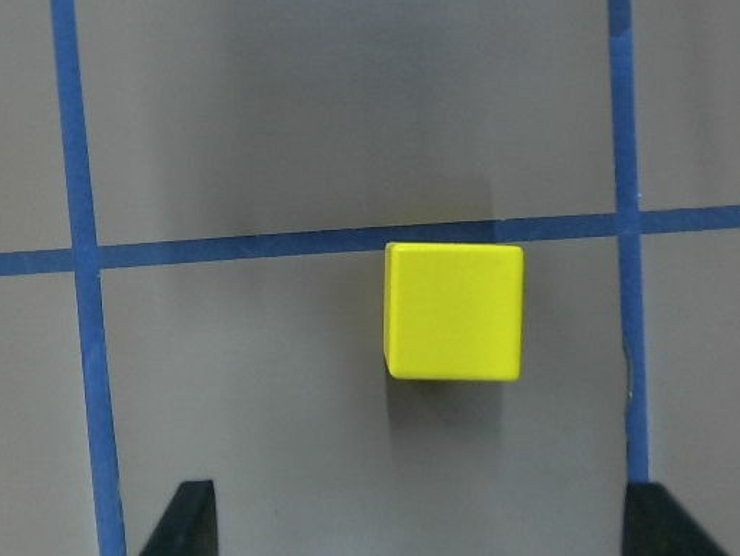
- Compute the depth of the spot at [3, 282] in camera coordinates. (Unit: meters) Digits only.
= 0.286
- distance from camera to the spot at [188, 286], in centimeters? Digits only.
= 29.1
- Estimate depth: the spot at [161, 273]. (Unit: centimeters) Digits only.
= 29.0
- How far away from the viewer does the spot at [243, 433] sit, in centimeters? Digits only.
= 29.6
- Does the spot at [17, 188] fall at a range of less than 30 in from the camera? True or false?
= True
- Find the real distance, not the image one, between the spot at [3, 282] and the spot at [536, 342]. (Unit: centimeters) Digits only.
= 23.6
